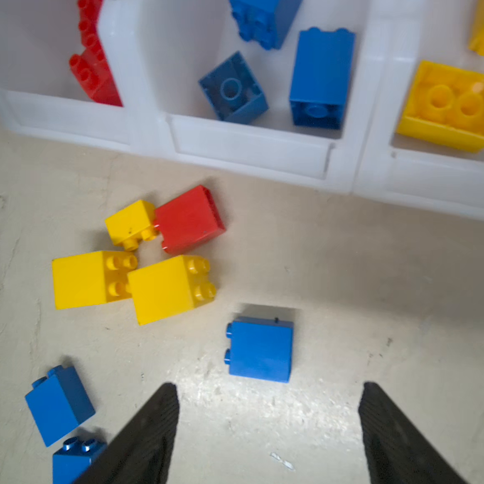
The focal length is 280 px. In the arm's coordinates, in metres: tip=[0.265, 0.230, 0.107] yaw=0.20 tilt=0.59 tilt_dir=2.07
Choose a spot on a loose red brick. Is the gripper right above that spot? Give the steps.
Loose red brick: pixel (190, 220)
Where the gripper would land: (291, 343)
Gap right in the image ≈ -0.066 m
Gap up in the image ≈ 0.074 m
Image right, in the arm's axes = (cos(yaw), sin(yaw)) = (cos(0.20), sin(0.20)) = (0.980, 0.199)
Image up, in the arm's axes = (-sin(yaw), cos(yaw)) = (-0.199, 0.980)
Move = gap right · image right + gap up · image up = -0.066 · (0.980, 0.199) + 0.074 · (-0.199, 0.980) = (-0.079, 0.059) m
Goal = tip + move = (0.265, 0.230) + (-0.079, 0.059) = (0.186, 0.289) m
Length of the move = √((-0.079)² + 0.059²) = 0.099 m
Lined up (within 0.02 m)? 0.099 ≥ 0.02, so no
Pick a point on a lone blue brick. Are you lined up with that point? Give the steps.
Lone blue brick: pixel (260, 350)
Where the gripper would land: (291, 343)
Gap right in the image ≈ -0.019 m
Gap up in the image ≈ -0.004 m
Image right, in the arm's axes = (cos(yaw), sin(yaw)) = (cos(0.20), sin(0.20)) = (0.980, 0.199)
Image up, in the arm's axes = (-sin(yaw), cos(yaw)) = (-0.199, 0.980)
Move = gap right · image right + gap up · image up = -0.019 · (0.980, 0.199) + (-0.004) · (-0.199, 0.980) = (-0.018, -0.008) m
Goal = tip + move = (0.265, 0.230) + (-0.018, -0.008) = (0.247, 0.222) m
Length of the move = √((-0.018)² + (-0.008)²) = 0.01970 m
Lined up (within 0.02 m)? 0.01970 < 0.02, so yes
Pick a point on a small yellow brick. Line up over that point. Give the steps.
Small yellow brick: pixel (132, 224)
Where the gripper would land: (291, 343)
Gap right in the image ≈ -0.109 m
Gap up in the image ≈ 0.072 m
Image right, in the arm's axes = (cos(yaw), sin(yaw)) = (cos(0.20), sin(0.20)) = (0.980, 0.199)
Image up, in the arm's axes = (-sin(yaw), cos(yaw)) = (-0.199, 0.980)
Move = gap right · image right + gap up · image up = -0.109 · (0.980, 0.199) + 0.072 · (-0.199, 0.980) = (-0.121, 0.049) m
Goal = tip + move = (0.265, 0.230) + (-0.121, 0.049) = (0.144, 0.279) m
Length of the move = √((-0.121)² + 0.049²) = 0.131 m
Already lined up (within 0.02 m)? 0.131 ≥ 0.02, so no
